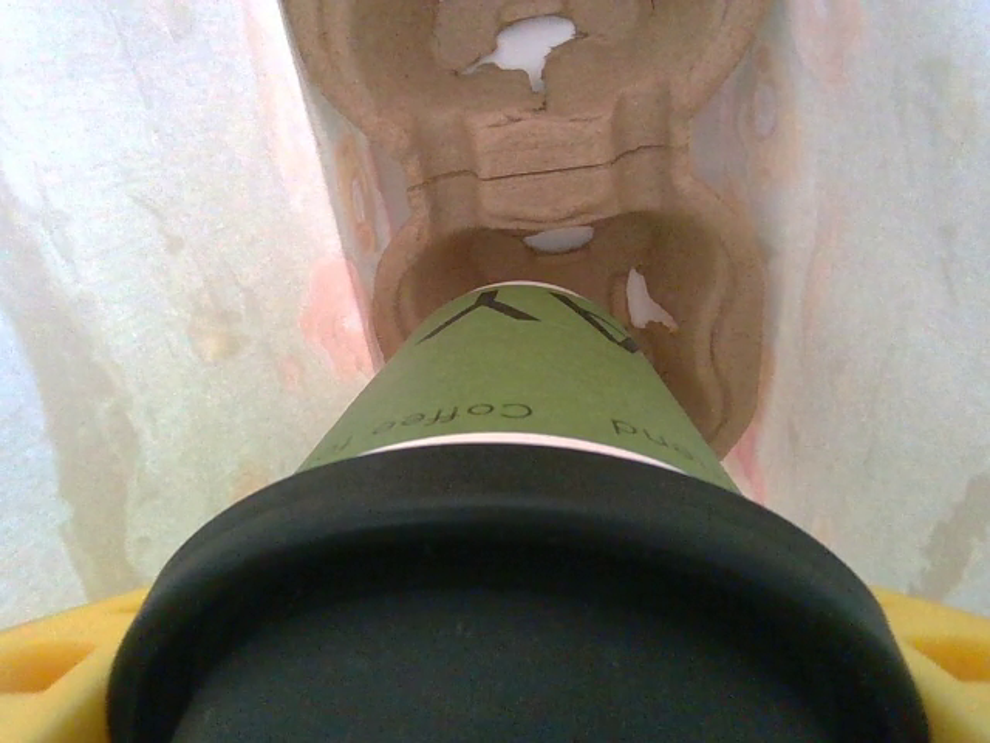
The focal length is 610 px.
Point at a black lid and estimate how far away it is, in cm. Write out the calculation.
Position in the image: (438, 592)
Opposite edges: (150, 594), (870, 594)
Apparent size = 870 - 150 = 720 px
Real size ≈ 7.2 cm
Distance from the camera = focal length × real size / apparent size = 610 × 7.2 / 720 = 6.1 cm
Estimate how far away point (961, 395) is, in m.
0.19
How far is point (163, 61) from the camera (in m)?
0.18
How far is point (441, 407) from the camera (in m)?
0.08
